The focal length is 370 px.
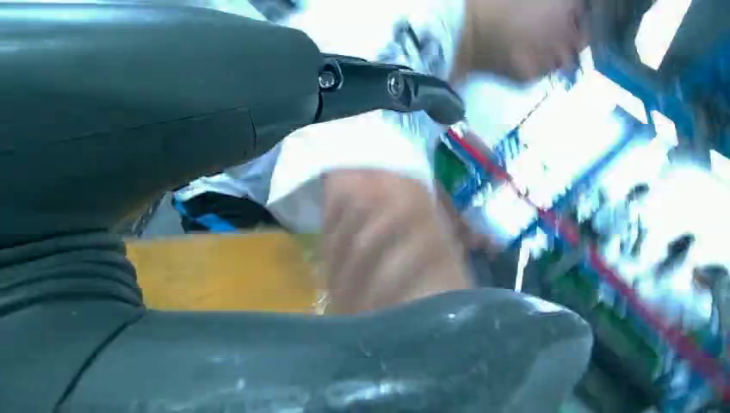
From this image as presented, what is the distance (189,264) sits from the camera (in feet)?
1.048
